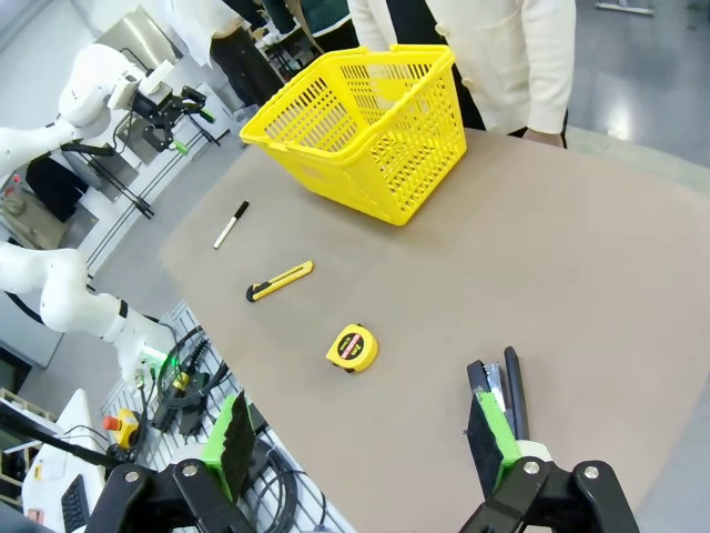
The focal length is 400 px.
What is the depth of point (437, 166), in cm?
60.0
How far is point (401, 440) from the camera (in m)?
0.44
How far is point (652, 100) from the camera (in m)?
1.52
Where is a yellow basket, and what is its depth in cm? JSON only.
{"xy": [344, 110], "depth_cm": 80.0}
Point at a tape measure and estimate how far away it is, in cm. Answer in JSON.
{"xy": [353, 350], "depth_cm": 51.7}
